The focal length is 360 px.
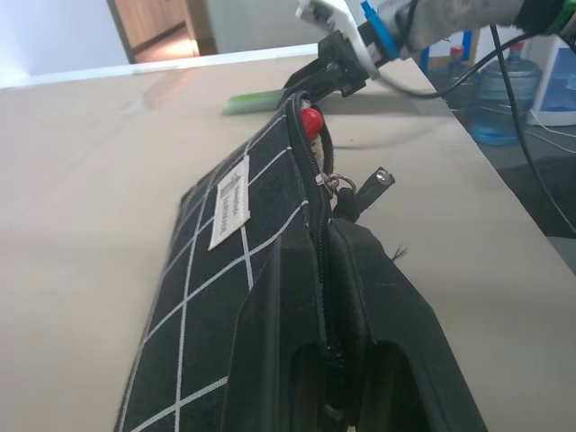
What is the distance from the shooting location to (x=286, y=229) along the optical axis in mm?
117

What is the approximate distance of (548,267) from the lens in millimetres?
190

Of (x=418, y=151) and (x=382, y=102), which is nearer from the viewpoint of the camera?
(x=418, y=151)

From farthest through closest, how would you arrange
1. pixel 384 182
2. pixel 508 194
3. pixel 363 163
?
pixel 363 163
pixel 508 194
pixel 384 182

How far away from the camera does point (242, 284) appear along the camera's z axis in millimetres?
125

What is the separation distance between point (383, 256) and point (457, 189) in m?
0.212

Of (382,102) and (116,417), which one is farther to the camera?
(382,102)

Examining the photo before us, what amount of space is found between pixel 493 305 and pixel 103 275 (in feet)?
0.773

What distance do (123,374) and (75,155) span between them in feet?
1.059

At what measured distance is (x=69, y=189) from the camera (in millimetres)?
347

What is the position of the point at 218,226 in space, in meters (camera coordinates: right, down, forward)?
(-0.032, 0.004, 0.166)

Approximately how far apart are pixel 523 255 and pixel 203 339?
18.0 centimetres

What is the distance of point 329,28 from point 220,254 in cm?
29.4

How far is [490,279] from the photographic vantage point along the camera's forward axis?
0.190m

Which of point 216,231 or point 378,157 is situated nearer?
point 216,231

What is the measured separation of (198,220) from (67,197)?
0.214m

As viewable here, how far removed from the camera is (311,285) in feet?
0.218

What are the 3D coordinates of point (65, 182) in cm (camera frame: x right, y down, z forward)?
(-22.6, -3.5, 36.1)

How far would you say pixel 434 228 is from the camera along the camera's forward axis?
22.8 cm

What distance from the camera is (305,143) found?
0.149 meters

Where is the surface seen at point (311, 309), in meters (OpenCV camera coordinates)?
(0.004, 0.016, 0.062)

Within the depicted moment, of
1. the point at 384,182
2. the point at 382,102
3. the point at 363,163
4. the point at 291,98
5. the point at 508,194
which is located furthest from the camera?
the point at 382,102

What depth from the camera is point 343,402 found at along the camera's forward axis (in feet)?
0.213
